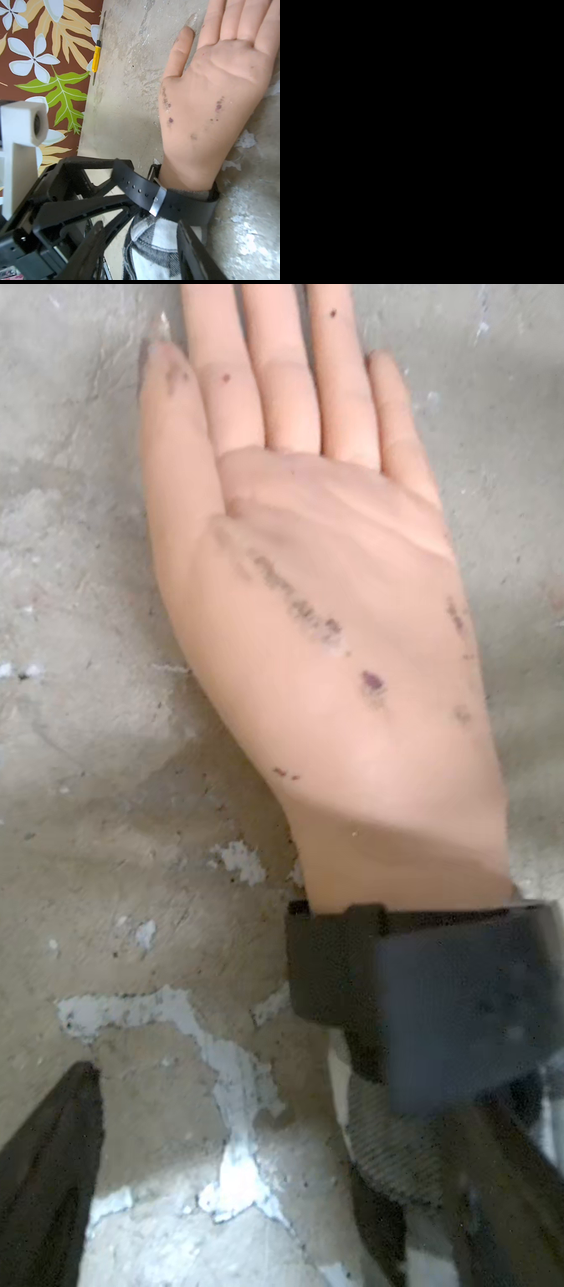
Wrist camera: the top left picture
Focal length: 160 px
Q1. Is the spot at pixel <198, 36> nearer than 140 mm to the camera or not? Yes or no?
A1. No

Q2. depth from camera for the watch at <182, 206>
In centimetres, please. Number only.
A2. 11.5

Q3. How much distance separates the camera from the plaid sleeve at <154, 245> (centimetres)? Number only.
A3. 12.3

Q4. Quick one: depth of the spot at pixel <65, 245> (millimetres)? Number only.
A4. 124

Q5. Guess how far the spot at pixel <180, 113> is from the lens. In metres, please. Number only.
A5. 0.128

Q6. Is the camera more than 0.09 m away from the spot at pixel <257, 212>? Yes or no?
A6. Yes

